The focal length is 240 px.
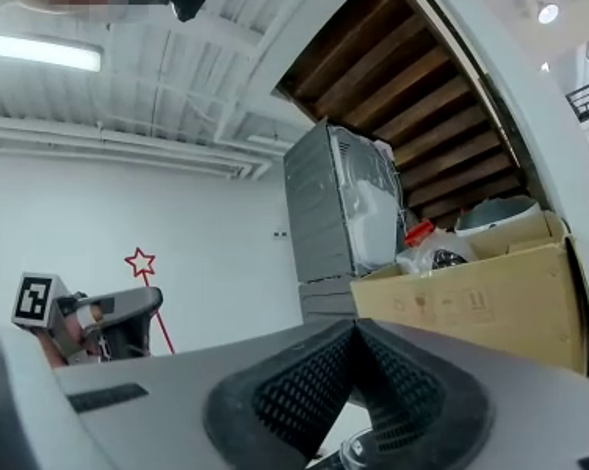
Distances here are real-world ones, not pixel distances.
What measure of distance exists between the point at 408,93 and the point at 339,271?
1.42 meters

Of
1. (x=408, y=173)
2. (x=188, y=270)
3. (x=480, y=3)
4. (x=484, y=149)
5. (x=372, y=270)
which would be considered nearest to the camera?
(x=480, y=3)

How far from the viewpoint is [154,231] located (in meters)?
2.60

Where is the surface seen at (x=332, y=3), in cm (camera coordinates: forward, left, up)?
(101.1, -13.5, 135.4)

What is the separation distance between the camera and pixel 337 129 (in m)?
1.19

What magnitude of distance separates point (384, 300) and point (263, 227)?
2.67m

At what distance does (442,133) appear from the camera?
154.2 centimetres

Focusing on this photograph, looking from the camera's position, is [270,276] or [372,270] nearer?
[372,270]

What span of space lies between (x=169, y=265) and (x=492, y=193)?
3.41 m

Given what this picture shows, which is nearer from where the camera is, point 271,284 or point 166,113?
point 166,113

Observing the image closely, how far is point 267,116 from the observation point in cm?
210.0

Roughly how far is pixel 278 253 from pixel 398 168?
183.1 cm

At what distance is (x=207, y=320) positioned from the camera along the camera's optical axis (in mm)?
2611

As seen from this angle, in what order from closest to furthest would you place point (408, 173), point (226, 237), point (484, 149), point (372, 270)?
point (372, 270) < point (484, 149) < point (408, 173) < point (226, 237)

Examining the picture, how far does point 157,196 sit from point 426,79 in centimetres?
294.3

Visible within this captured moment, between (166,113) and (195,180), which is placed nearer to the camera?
(166,113)

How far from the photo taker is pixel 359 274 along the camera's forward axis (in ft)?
3.39

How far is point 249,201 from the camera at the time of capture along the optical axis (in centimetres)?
313.4

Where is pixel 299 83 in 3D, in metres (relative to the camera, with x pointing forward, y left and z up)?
(1.771, 0.011, 1.257)

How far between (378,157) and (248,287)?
2.18 metres

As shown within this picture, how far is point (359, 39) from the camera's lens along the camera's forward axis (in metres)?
1.27

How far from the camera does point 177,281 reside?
2586 millimetres

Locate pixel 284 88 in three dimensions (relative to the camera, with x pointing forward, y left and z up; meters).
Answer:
(1.879, 0.145, 1.269)
